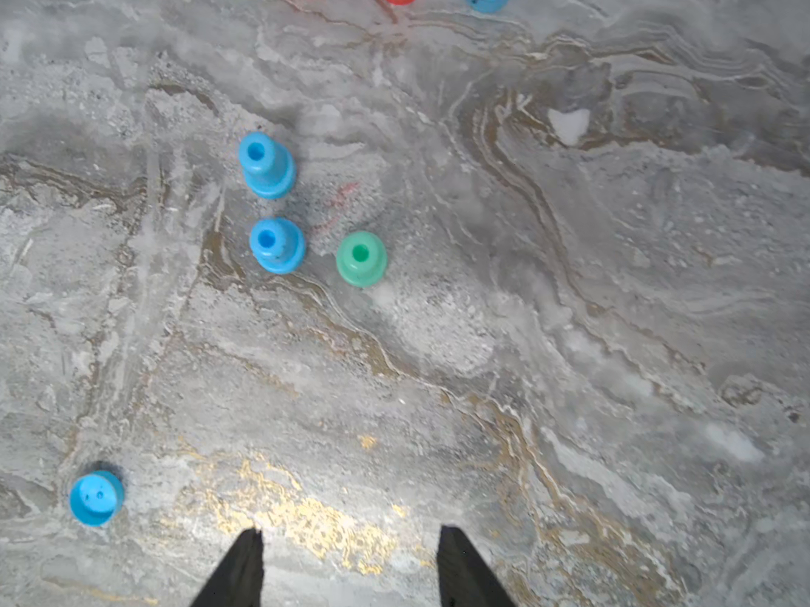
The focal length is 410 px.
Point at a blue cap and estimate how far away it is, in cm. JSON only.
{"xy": [95, 498], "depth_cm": 22.5}
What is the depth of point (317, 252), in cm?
21.8
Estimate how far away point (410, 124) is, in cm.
21.4
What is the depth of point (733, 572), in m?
0.219
